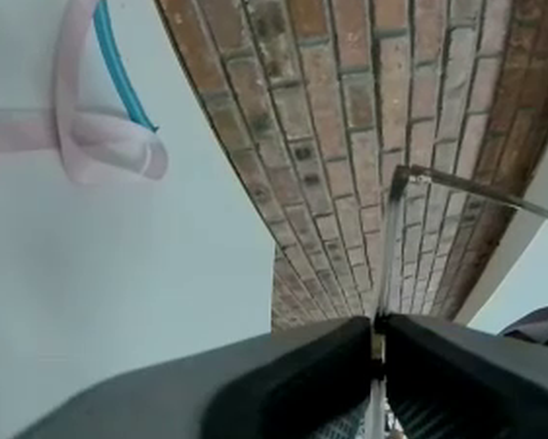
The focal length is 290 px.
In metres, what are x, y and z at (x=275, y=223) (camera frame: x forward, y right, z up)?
(0.777, 0.004, -0.010)

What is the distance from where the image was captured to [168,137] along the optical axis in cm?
41.9

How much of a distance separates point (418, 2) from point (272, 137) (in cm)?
34.1

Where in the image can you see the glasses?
[506,198]

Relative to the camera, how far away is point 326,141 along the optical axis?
54.4 centimetres

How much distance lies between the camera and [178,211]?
0.44m

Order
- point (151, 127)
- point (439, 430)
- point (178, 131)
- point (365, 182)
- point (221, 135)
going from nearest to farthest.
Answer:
point (439, 430)
point (151, 127)
point (178, 131)
point (221, 135)
point (365, 182)

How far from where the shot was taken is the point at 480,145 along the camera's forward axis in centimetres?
51.2

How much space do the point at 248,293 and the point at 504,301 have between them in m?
0.99

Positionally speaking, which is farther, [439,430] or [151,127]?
[151,127]

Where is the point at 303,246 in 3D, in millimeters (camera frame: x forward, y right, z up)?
(871, 82, -80)

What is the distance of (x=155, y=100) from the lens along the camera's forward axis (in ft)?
1.27

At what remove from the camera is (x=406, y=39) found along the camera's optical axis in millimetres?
362

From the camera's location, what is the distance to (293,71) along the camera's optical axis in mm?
434

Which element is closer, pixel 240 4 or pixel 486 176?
pixel 240 4

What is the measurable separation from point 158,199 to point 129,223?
61 mm

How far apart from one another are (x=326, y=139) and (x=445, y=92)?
240 millimetres

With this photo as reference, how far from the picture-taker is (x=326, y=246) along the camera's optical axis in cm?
86.7
